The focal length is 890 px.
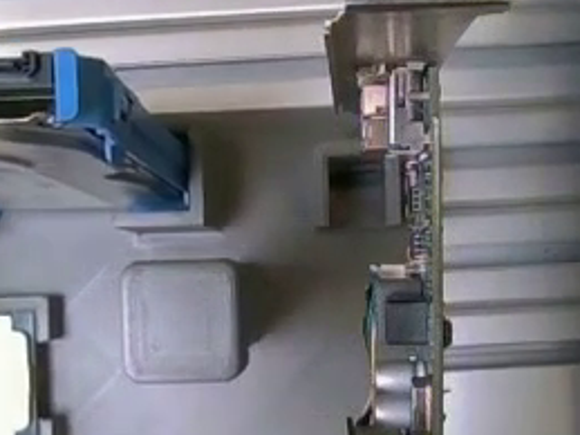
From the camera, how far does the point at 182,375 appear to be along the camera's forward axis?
0.691 feet

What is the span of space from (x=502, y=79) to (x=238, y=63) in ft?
0.345

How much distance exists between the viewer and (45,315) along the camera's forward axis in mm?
341

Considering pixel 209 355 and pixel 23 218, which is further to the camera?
pixel 23 218

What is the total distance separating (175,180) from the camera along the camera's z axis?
0.302 metres

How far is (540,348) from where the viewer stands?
0.343 meters

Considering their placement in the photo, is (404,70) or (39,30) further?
(39,30)

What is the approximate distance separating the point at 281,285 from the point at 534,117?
120 millimetres

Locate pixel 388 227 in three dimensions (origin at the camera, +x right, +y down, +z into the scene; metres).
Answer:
(0.038, 0.004, 0.342)

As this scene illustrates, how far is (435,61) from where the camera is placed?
0.551 feet

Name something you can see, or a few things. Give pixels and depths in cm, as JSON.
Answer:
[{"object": "gpu", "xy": [404, 315], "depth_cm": 16.4}]

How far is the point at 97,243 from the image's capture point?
350 millimetres

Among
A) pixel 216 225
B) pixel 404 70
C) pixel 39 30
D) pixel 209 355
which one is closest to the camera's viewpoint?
pixel 404 70

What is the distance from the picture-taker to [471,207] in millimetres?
349

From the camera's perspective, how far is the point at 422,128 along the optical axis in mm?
169

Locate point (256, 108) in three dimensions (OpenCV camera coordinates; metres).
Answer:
(-0.013, -0.042, 0.352)

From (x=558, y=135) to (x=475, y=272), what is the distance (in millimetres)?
63

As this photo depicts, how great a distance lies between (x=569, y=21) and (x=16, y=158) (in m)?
0.224
